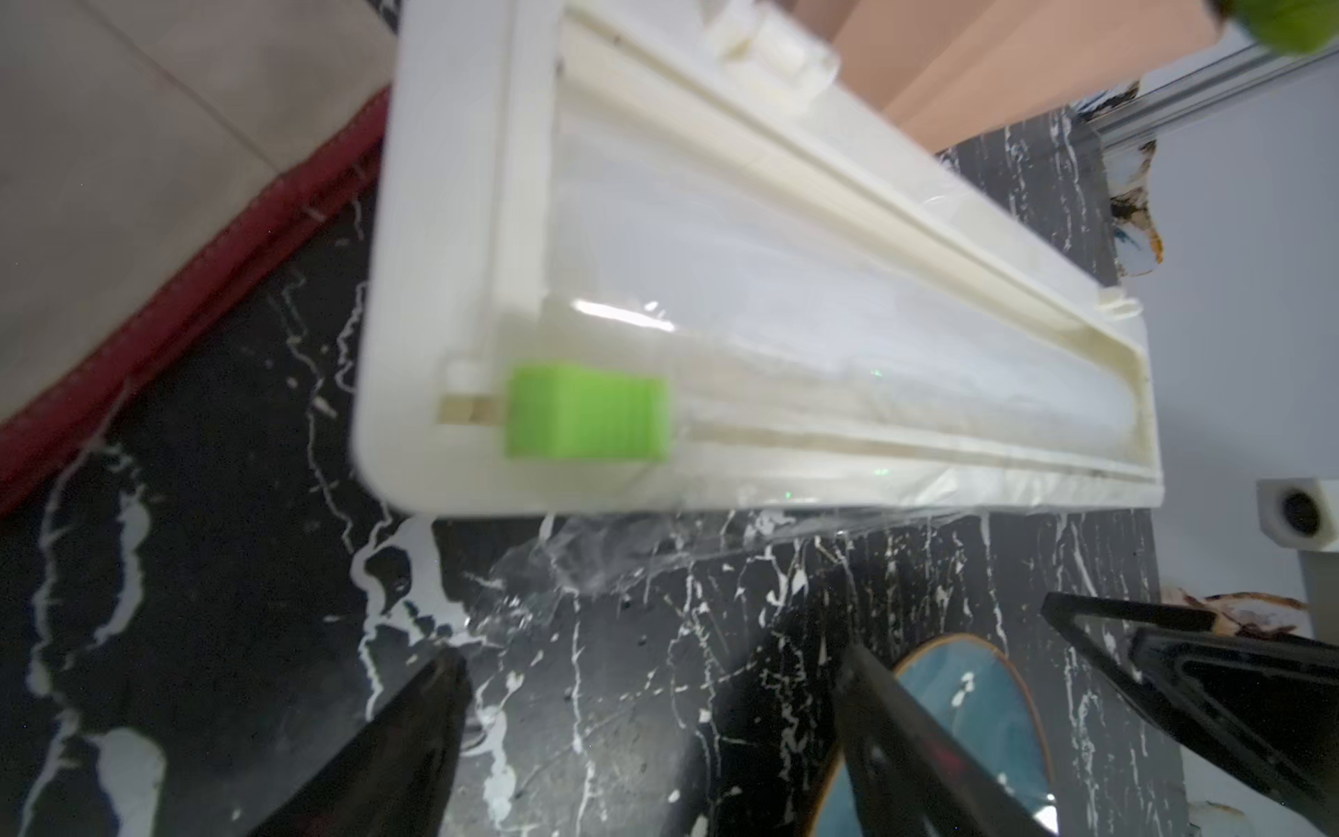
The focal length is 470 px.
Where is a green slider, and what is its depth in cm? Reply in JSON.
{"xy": [586, 414], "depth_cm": 5.5}
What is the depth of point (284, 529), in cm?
10.6
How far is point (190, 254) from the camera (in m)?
0.10
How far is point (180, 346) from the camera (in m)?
0.10
